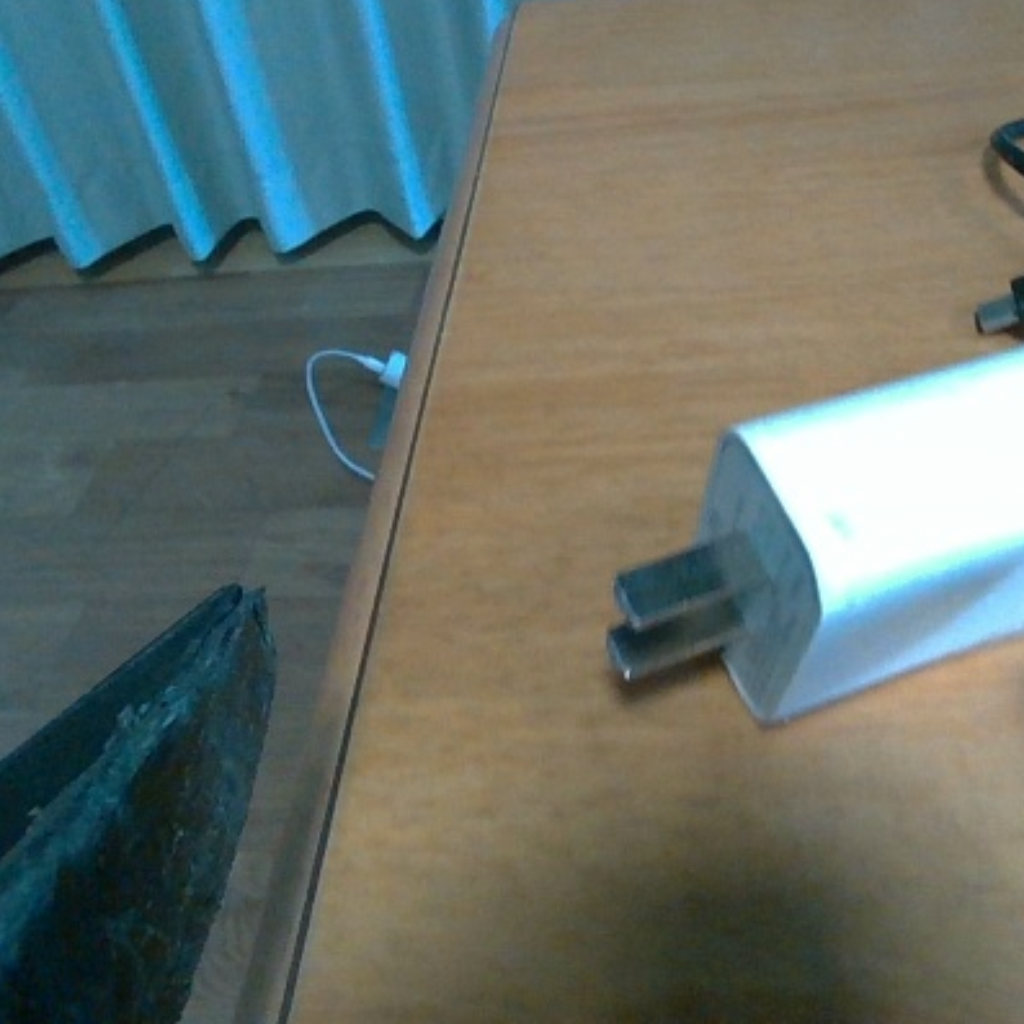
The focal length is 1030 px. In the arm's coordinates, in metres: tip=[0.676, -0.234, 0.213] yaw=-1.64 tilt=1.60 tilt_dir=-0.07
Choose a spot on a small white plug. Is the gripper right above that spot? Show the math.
Small white plug: at (893, 527)
Going straight down, the gripper lands at: (668, 841)
Error right in the picture ≈ 0.024 m
Error up in the picture ≈ 0.008 m
Picture right, in the arm's axes = (cos(yaw), sin(yaw)) = (cos(-1.64), sin(-1.64)) = (-0.069, -0.998)
Picture up, in the arm's axes = (-sin(yaw), cos(yaw)) = (0.998, -0.069)
Move = error right · picture right + error up · picture up = 0.024 · (-0.069, -0.998) + 0.008 · (0.998, -0.069) = (0.006, -0.025) m
New position = tip + move = (0.676, -0.234) + (0.006, -0.025) = (0.682, -0.259) m
Distance to move = √(0.006² + (-0.025)²) = 0.026 m
Lined up (within 0.02 m)? 0.026 ≥ 0.02, so no
